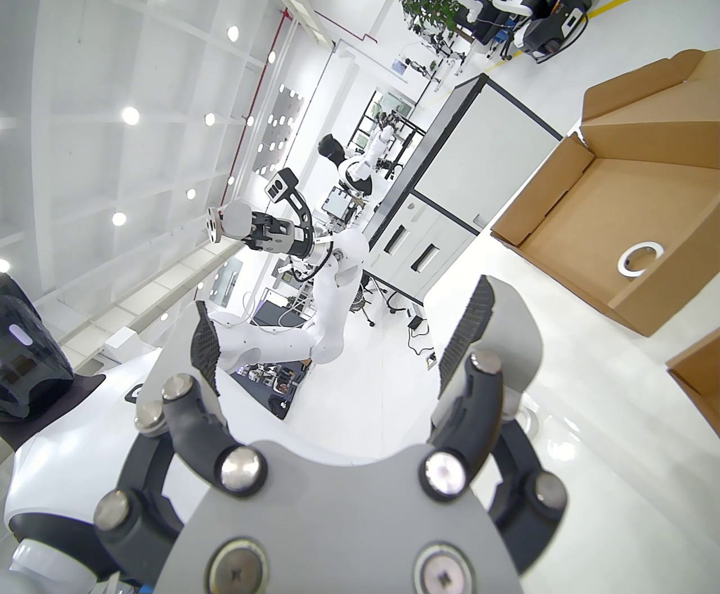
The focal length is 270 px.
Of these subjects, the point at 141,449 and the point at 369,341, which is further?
the point at 369,341

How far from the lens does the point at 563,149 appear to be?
456mm

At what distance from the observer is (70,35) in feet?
7.690

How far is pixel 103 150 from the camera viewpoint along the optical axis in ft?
11.055

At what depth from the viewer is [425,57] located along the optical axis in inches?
184.98

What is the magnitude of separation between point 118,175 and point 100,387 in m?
4.771

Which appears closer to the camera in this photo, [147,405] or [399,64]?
[147,405]

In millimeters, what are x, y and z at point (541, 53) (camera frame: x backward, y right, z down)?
(-2355, 1907, -2256)

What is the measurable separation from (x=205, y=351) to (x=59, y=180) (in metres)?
4.620

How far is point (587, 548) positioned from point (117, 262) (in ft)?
19.553

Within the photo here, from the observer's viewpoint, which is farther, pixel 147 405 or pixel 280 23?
pixel 280 23

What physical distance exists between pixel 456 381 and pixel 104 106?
4.745 metres

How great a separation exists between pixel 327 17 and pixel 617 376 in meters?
7.135

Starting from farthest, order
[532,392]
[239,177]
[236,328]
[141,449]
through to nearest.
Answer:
[239,177] → [236,328] → [532,392] → [141,449]

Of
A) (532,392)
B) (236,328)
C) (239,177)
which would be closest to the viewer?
(532,392)

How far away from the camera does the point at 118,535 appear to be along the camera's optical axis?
5.2 centimetres

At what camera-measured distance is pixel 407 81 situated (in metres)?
5.021

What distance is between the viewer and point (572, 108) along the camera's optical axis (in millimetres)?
1684

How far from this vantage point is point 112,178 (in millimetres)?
3681

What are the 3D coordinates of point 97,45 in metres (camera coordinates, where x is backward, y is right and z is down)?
(-2.626, -2.651, -2.620)

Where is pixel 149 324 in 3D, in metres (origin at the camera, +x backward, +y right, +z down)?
(-4.968, -3.604, 0.675)

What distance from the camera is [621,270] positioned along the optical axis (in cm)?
30.7

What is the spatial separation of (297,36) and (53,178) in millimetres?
5138
